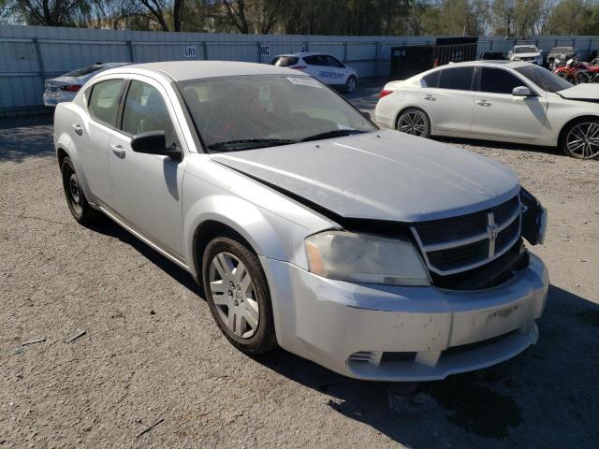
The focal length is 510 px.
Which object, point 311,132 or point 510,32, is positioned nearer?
point 311,132

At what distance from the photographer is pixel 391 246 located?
246 centimetres

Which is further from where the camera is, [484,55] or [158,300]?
[484,55]

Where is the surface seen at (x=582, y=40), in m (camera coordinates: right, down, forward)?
(24.34, -15.81, 43.94)

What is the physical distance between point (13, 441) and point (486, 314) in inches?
93.8

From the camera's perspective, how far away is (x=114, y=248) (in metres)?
4.83

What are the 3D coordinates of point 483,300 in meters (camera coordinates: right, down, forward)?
(0.91, 0.38, 2.52)

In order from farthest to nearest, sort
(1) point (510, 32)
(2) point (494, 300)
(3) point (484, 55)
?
(1) point (510, 32) > (3) point (484, 55) > (2) point (494, 300)

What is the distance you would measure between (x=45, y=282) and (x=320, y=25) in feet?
121

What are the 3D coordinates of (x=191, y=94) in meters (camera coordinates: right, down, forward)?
(-0.76, -0.91, 3.60)

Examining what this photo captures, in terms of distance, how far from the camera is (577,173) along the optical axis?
24.4 ft

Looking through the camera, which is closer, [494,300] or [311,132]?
[494,300]

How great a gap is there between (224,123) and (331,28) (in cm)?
3756

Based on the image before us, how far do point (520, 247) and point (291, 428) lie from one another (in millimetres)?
1708

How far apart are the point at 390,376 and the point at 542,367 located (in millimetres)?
1145

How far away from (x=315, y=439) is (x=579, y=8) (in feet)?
284

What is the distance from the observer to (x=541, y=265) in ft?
9.84

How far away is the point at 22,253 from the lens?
187 inches

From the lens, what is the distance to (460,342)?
249 cm

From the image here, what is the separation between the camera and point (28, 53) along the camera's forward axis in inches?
637

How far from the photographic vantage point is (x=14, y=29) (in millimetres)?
15641

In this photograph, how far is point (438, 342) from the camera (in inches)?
96.3

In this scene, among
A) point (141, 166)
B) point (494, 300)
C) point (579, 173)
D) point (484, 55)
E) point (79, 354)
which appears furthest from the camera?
point (484, 55)
